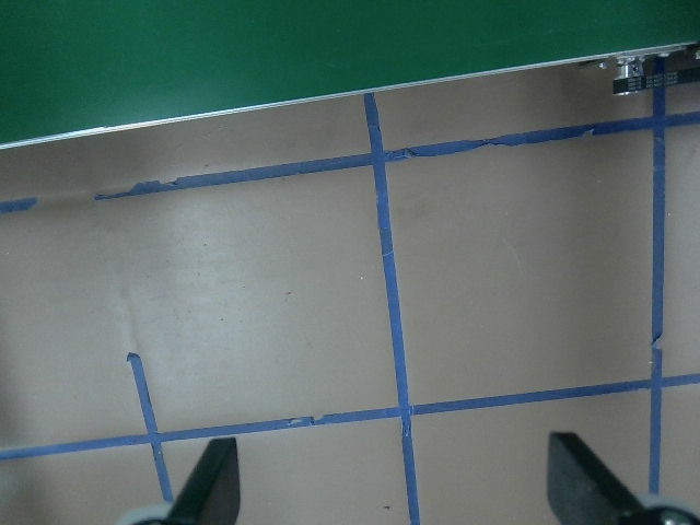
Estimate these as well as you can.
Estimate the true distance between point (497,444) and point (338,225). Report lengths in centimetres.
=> around 26.5 centimetres
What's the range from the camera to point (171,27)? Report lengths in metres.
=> around 0.348 metres
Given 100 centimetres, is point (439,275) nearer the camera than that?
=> yes
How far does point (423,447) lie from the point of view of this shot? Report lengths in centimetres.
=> around 49.6 centimetres
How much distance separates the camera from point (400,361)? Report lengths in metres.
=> around 0.477 metres
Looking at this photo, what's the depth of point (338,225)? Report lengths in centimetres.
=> around 44.9 centimetres
